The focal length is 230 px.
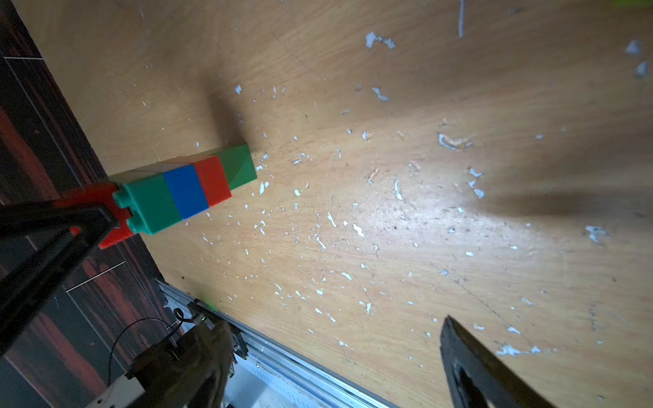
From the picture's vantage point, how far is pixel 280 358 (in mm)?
357

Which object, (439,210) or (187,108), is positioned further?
(187,108)

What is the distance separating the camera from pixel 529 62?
0.09m

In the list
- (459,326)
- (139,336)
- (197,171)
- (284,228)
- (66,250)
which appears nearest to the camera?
(459,326)

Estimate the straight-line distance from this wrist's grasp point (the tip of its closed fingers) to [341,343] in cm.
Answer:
17.6

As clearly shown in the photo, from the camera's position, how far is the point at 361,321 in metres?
0.21

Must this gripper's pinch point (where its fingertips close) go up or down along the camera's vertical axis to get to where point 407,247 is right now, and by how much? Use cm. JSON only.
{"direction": "up", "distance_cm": 2.2}

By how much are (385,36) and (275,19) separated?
74 mm

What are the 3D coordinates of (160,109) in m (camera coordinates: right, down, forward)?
(-0.198, -0.101, 0.266)

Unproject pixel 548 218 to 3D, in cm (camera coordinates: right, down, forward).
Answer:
(10.1, 0.7, 10.6)

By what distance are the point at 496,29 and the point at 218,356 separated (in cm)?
16.4

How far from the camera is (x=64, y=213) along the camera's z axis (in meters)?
0.11

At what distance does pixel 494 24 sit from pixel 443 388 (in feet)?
0.76

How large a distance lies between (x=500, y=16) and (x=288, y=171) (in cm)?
14.7

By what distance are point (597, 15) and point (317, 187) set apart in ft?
0.49

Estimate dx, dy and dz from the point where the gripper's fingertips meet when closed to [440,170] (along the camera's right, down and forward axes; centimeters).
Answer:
(5.9, -6.7, 2.8)

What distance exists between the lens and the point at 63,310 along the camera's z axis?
54.1 cm

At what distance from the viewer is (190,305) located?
0.51 meters

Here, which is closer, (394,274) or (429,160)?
(429,160)

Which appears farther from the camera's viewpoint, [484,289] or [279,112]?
[279,112]

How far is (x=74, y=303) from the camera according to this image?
554 mm

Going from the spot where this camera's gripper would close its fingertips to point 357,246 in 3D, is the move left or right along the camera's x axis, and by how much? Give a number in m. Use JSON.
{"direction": "right", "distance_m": 0.020}

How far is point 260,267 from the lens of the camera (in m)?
0.28

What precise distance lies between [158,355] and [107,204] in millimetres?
409

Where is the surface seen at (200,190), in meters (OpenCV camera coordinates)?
(-0.089, -0.007, 0.157)

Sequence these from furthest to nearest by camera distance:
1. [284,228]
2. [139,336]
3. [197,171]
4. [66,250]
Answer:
[139,336] > [284,228] > [197,171] > [66,250]

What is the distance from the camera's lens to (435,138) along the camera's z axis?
119mm
